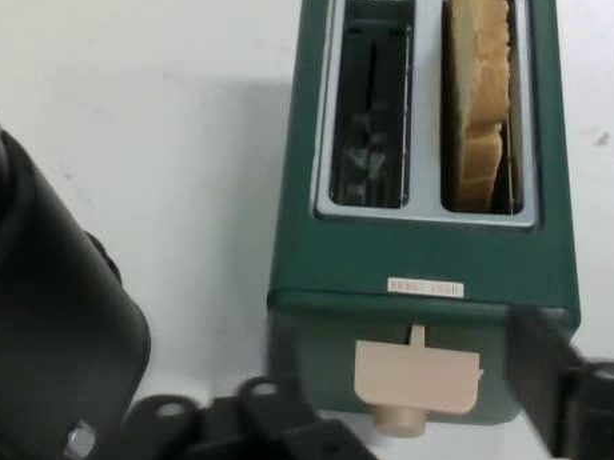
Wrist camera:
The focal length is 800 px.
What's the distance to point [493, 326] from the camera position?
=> 32.8 cm.
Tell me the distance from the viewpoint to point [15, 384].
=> 33.9 cm.
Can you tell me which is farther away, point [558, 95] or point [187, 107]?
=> Point [187, 107].
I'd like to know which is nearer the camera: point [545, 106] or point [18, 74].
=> Point [545, 106].
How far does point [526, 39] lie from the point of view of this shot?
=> 39.7 cm.
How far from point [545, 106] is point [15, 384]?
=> 26.5 cm.
